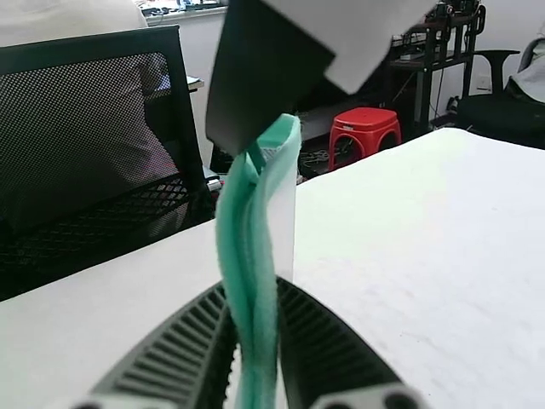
3D dist pixel (490, 202) to the teal pouch located at (249, 247): 17.7 inches
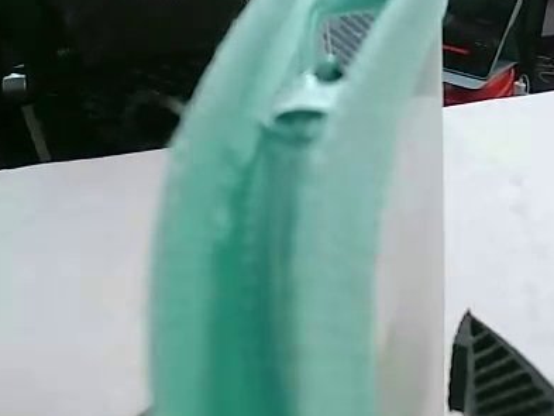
3D dist pixel (93, 310) to pixel (40, 224): 4.1 inches
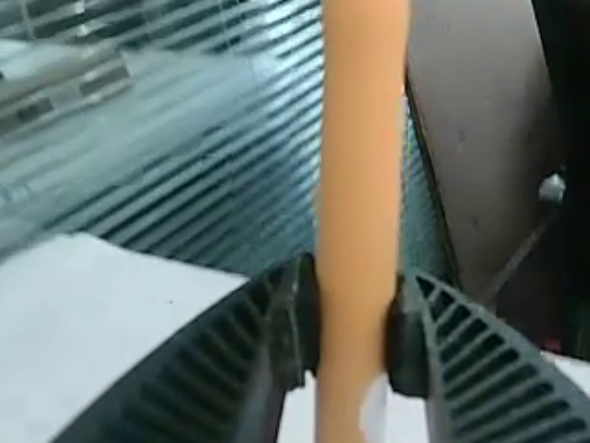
3D dist pixel (265, 182) to the pencil located at (357, 83): 34.5 inches
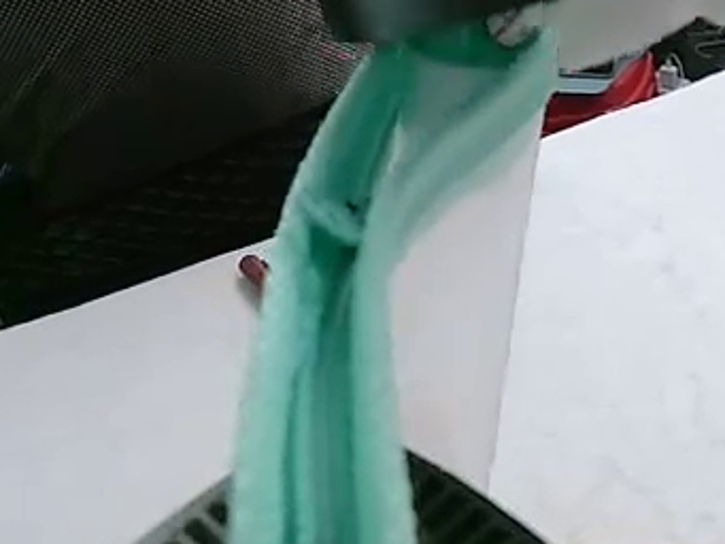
3D dist pixel (596, 158) to pixel (213, 351): 8.8 inches
